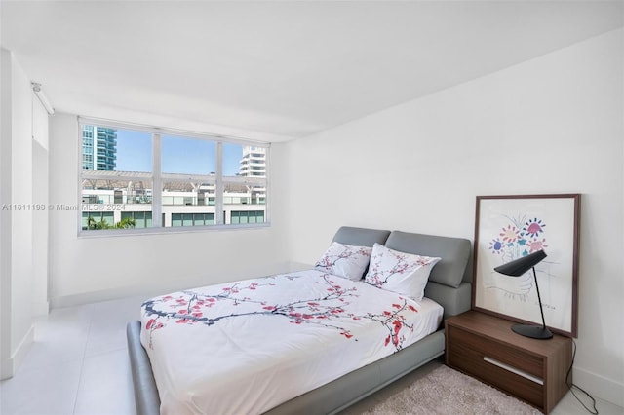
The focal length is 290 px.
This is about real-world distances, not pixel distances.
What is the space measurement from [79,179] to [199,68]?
261 cm

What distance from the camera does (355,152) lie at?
4.02m

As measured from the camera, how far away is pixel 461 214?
285 centimetres

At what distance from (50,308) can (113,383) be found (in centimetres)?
223

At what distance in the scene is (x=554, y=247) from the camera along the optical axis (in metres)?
2.22

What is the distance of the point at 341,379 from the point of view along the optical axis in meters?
1.78

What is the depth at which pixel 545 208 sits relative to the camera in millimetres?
2285

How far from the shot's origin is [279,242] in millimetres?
5500

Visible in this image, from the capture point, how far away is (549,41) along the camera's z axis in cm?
212

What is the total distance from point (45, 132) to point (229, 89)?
2.36 metres

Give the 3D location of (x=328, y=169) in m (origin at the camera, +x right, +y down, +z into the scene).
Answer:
(0.25, -0.58, 4.51)

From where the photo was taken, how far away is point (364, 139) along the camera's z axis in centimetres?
388

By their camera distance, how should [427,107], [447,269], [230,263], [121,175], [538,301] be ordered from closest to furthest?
[538,301], [447,269], [427,107], [121,175], [230,263]

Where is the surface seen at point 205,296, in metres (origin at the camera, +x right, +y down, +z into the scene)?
(-0.93, 0.78, 2.55)

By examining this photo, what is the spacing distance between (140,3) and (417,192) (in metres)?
2.85

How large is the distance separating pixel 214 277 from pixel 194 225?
2.97 ft

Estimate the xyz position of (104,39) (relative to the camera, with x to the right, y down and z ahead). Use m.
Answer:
(-1.45, -1.18, 2.05)

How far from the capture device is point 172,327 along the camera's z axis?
1.94m

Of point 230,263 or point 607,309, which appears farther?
point 230,263

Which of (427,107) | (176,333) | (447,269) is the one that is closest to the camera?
(176,333)

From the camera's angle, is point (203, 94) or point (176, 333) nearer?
point (176, 333)

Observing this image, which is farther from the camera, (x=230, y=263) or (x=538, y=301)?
(x=230, y=263)

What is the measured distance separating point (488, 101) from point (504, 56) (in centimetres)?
41
